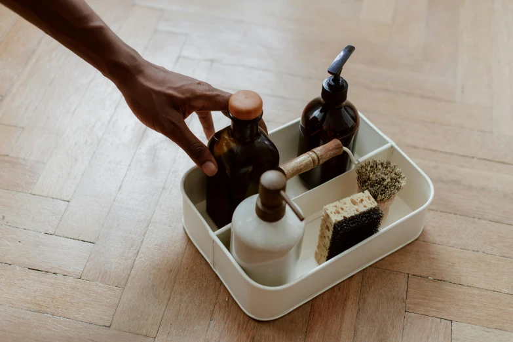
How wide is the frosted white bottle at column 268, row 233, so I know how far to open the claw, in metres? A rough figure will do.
0.08 m

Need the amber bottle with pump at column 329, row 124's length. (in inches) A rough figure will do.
7 in

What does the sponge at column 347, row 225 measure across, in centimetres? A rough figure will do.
6 cm

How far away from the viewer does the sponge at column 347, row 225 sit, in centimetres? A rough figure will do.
102 cm

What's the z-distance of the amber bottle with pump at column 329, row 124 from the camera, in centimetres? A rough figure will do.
107 cm

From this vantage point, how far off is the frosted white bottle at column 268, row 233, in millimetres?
962 mm

